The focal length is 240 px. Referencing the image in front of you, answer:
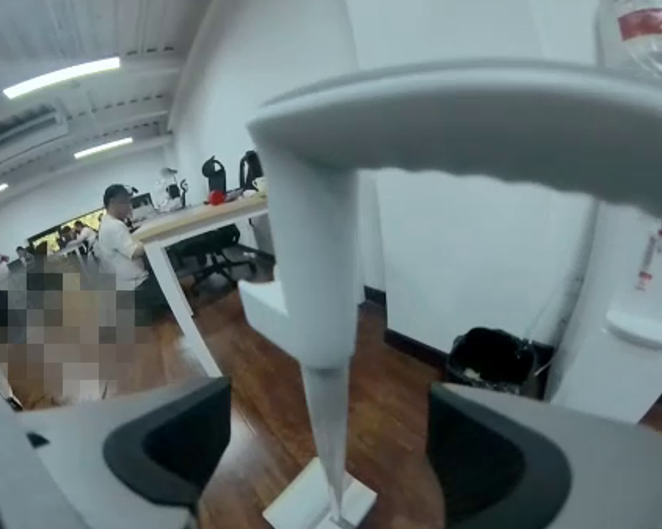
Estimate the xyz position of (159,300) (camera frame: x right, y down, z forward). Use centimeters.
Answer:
(-144.3, 30.2, 171.3)

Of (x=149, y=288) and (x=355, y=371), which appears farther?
(x=149, y=288)

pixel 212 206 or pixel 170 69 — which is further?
pixel 170 69

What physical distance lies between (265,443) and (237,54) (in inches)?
100.91

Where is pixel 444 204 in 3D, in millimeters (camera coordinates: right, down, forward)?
(332, -175, 642)

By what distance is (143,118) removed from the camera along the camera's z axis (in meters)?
3.495

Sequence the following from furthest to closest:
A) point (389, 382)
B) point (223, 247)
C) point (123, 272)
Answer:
point (223, 247) → point (123, 272) → point (389, 382)

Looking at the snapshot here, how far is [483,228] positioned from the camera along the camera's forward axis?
0.578 meters

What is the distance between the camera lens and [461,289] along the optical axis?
0.695 meters

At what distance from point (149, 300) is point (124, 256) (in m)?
0.415

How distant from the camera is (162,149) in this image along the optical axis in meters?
4.025

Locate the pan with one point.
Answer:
[319, 515]

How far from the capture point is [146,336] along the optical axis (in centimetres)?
138.9

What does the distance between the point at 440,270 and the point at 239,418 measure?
36.29 inches

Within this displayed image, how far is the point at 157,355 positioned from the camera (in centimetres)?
118.9

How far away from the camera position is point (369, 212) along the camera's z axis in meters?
1.198

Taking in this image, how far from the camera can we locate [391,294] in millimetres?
943

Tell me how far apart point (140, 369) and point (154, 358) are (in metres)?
0.109
